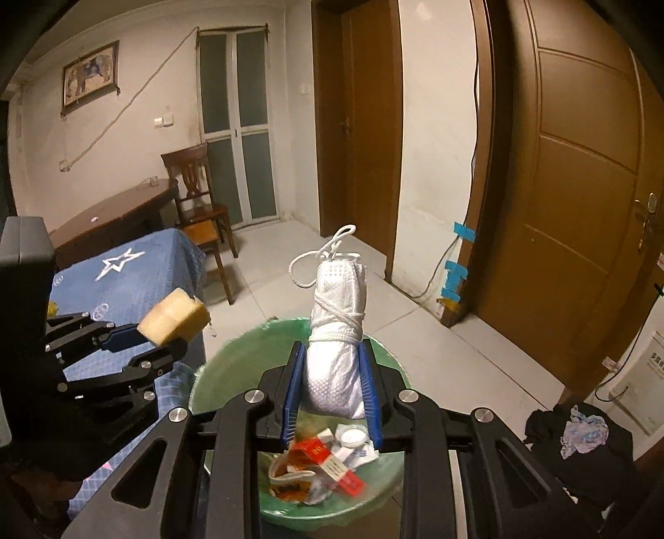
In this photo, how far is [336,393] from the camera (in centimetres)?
10.0

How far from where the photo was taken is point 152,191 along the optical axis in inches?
48.36

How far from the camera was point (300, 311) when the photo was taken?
58.15 inches

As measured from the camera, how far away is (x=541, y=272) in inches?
35.78

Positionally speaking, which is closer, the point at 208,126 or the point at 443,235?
the point at 443,235

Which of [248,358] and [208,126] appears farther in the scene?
[208,126]

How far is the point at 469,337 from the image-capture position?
48.39 inches

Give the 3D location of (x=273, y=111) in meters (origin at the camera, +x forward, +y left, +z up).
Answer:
(2.019, 0.565, 1.657)

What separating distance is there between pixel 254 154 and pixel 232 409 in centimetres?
262.1

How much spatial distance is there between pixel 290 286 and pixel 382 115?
133.5 cm

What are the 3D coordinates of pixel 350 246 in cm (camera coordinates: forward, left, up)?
(211.3, -16.0, 30.0)

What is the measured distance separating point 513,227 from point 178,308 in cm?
131.7

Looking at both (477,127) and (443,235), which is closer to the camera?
(477,127)

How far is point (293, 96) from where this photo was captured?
1.890 m

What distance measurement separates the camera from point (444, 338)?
1.243 m

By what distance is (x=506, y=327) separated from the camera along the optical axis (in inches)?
46.04

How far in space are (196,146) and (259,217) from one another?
104.8cm

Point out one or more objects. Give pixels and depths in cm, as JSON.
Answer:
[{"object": "wooden chair", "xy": [199, 216], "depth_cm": 182.8}, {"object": "sponge", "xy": [174, 317], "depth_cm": 16.8}, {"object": "rolled white face mask", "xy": [338, 344], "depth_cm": 11.2}]
